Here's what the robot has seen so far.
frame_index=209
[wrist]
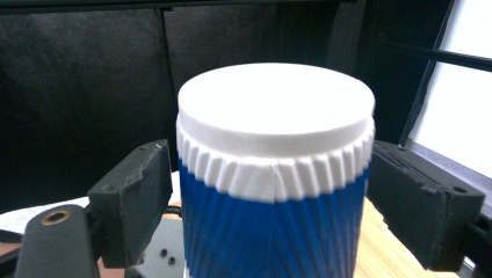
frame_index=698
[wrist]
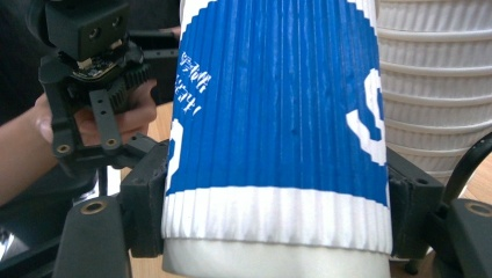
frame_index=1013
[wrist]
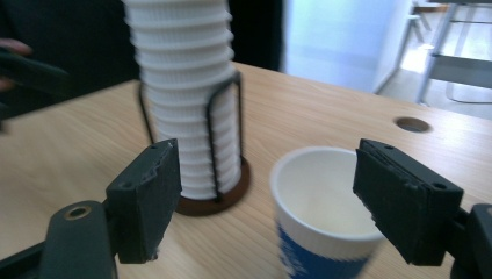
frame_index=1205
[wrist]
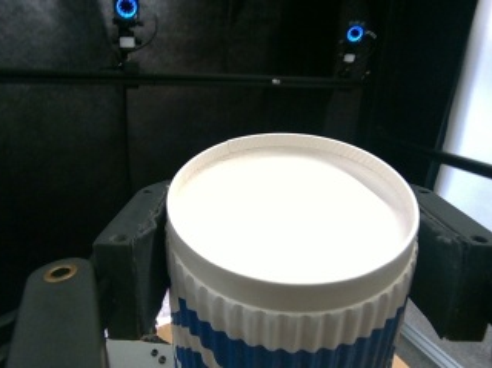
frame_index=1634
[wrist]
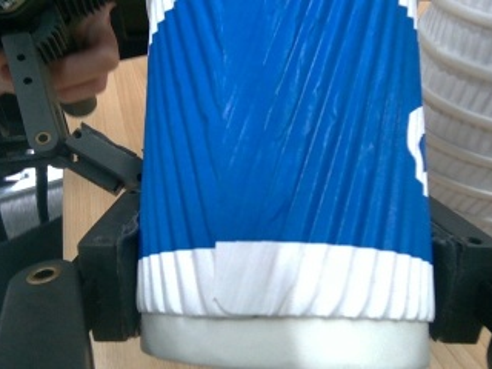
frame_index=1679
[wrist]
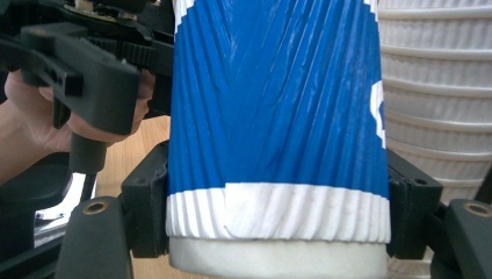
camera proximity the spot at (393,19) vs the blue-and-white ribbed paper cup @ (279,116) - the blue-and-white ribbed paper cup @ (279,116)
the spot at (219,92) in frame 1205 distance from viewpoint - 49.7 inches
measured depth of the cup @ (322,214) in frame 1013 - 7.7 inches
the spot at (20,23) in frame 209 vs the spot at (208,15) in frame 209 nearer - the spot at (20,23) in frame 209
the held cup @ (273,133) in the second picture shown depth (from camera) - 2.2 inches
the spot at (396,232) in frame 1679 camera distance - 2.8 inches
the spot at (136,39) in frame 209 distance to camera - 40.8 inches
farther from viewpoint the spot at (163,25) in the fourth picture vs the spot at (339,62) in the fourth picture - the spot at (339,62) in the fourth picture
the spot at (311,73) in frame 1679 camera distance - 2.3 inches
